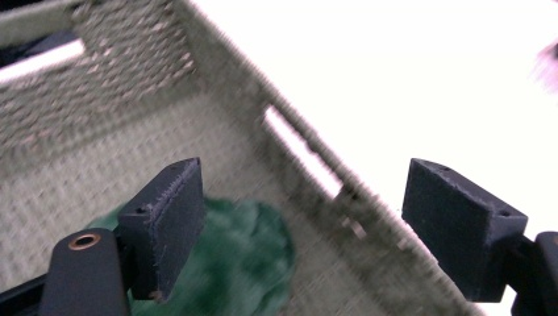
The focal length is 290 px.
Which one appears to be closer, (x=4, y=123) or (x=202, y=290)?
(x=202, y=290)

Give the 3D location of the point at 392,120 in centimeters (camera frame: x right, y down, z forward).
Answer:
(12.7, -4.2, 31.8)

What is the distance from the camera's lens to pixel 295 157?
21.9cm

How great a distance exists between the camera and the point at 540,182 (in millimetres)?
287

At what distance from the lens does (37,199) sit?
0.254m

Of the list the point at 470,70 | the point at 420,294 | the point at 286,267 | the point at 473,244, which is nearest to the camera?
the point at 473,244

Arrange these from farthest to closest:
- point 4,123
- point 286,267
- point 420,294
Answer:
point 4,123 > point 286,267 > point 420,294

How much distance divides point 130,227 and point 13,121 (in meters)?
0.288

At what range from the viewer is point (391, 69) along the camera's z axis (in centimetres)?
35.8

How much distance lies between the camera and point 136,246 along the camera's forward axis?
6.7cm

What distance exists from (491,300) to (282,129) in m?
0.164

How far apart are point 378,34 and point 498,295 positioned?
0.388 metres

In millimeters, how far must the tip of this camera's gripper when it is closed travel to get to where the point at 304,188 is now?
120

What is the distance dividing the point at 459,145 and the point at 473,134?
25mm

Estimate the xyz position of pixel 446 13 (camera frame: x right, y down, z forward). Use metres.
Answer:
(0.248, -0.214, 0.420)

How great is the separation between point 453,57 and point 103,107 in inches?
16.87

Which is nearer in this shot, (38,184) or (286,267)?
(286,267)

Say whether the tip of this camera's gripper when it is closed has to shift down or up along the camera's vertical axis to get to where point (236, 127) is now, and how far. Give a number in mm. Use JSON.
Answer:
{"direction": "up", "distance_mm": 40}

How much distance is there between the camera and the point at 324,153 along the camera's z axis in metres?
0.167

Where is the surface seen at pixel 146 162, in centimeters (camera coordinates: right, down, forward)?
(-12.8, 0.4, 27.5)

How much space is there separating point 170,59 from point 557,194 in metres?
0.416

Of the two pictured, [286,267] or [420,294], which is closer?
[420,294]

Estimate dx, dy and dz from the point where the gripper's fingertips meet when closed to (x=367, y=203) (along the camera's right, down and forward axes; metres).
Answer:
(0.040, 0.018, 0.046)

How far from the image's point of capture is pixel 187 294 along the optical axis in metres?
0.202

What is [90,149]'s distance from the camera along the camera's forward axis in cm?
27.9

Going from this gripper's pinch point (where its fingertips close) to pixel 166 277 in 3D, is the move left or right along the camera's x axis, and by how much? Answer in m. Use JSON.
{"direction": "left", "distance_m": 0.039}

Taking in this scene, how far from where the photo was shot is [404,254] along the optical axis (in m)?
0.155
